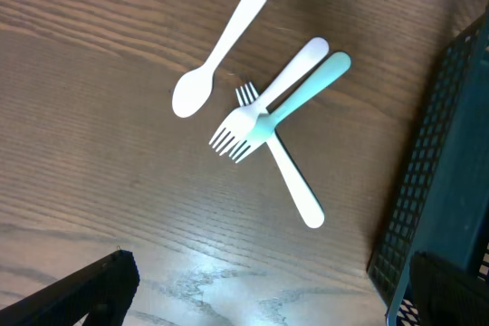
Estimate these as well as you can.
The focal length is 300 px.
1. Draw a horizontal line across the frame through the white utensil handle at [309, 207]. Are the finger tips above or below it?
Below.
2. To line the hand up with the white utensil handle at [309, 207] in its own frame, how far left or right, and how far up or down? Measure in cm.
right 4.1 and down 10.3
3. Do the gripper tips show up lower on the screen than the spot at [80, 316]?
No.
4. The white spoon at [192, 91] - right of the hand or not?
No.
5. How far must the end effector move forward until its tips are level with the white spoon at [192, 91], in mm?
226
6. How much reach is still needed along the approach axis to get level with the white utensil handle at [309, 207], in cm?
18.3
